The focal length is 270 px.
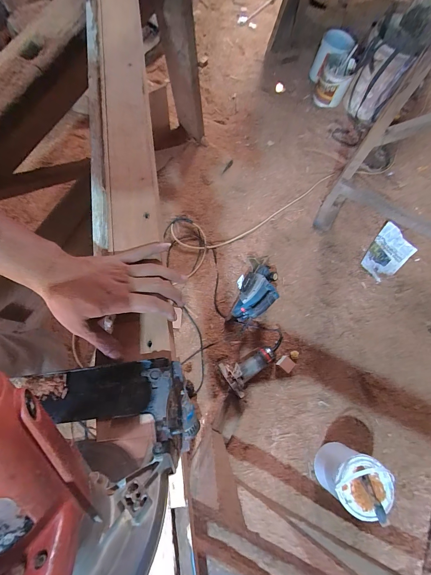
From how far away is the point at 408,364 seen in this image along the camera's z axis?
110.2 cm

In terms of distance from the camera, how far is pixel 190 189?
1.306 m

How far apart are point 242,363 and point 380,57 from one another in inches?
52.70

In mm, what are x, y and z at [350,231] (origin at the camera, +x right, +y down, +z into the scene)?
(636, -262, 1274)

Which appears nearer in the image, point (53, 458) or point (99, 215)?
point (53, 458)

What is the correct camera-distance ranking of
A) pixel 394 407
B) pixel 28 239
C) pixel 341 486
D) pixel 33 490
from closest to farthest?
pixel 33 490
pixel 28 239
pixel 341 486
pixel 394 407

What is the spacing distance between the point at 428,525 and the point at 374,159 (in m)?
1.504

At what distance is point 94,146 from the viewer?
0.446 m

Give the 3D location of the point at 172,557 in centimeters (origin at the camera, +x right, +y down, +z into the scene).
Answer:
(-4.8, 30.3, 29.5)

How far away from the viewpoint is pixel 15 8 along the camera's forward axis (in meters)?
1.043

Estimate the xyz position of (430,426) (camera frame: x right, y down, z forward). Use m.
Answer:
(0.829, 0.537, 1.036)

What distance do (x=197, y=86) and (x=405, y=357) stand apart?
135.1 cm

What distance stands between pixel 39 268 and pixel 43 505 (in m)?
0.231

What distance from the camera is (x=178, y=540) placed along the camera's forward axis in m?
0.302

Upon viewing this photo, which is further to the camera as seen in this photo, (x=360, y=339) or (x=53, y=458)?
(x=360, y=339)

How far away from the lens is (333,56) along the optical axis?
48.82 inches

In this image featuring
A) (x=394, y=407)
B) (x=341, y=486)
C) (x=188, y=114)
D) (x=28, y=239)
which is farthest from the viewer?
(x=188, y=114)

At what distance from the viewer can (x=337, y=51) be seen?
123.3 centimetres

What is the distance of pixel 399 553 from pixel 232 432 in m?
0.693

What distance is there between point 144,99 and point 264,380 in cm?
102.5

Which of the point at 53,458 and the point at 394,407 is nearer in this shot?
the point at 53,458

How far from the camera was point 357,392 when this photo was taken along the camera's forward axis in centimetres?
109.0

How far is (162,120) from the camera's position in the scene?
117.1cm
